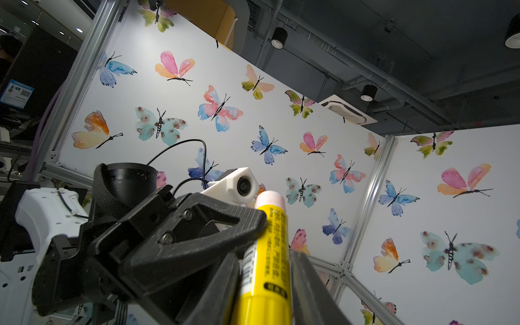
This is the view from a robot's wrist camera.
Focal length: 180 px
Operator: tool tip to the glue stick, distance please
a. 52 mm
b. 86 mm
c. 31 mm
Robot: c
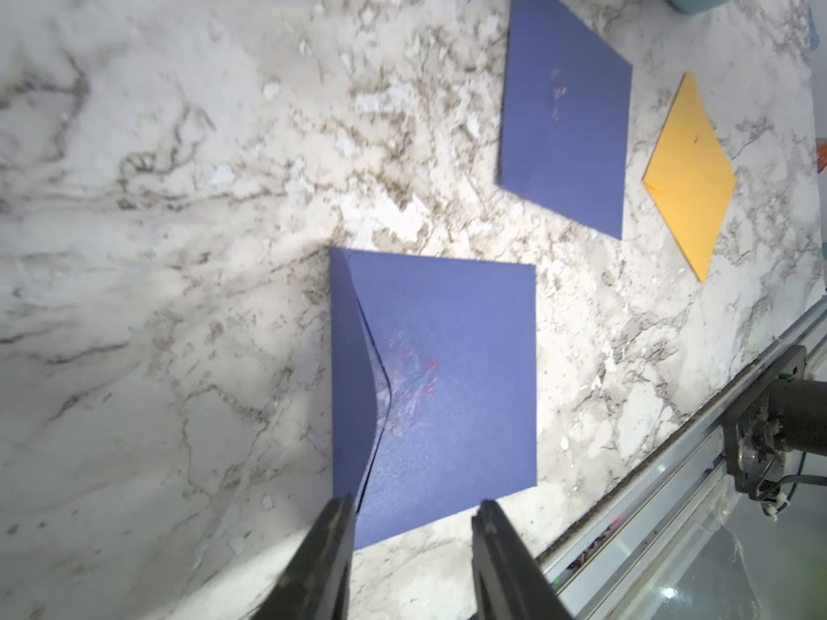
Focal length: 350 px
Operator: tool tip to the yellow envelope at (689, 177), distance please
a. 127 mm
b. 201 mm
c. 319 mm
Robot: c
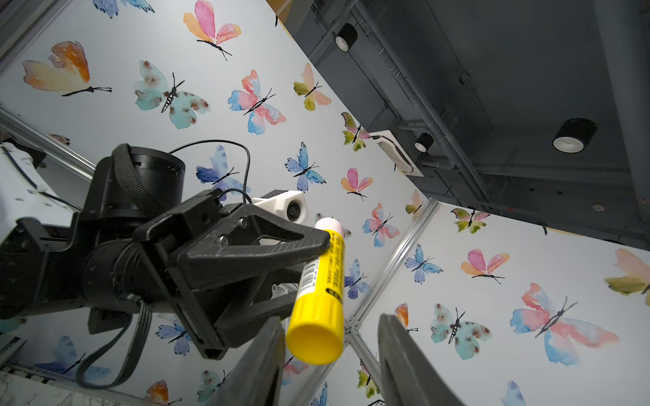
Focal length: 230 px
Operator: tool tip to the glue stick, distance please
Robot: 11 mm
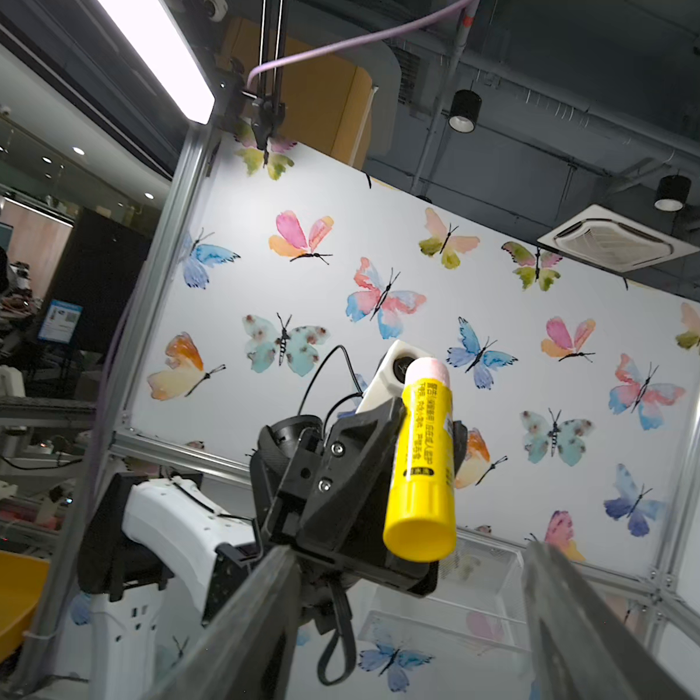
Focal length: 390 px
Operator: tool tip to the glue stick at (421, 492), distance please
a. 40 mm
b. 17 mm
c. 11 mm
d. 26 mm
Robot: a
